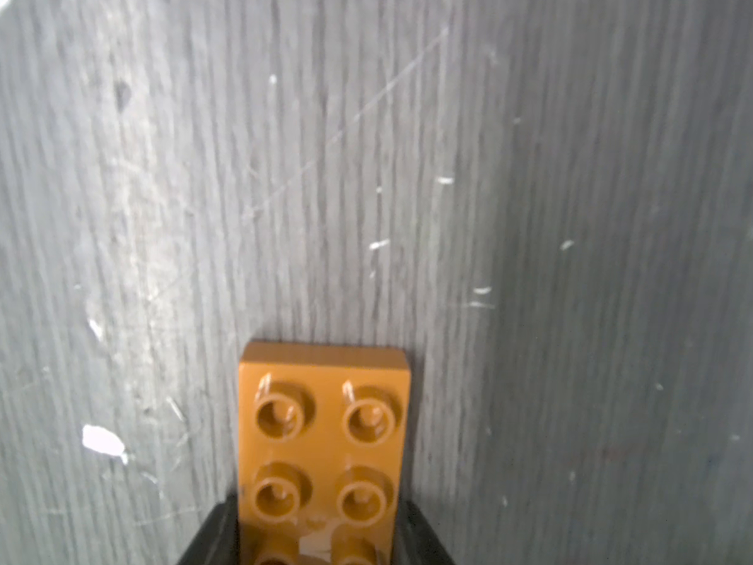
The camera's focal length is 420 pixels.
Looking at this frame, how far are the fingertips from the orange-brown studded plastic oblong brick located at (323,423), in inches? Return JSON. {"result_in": 1.2}
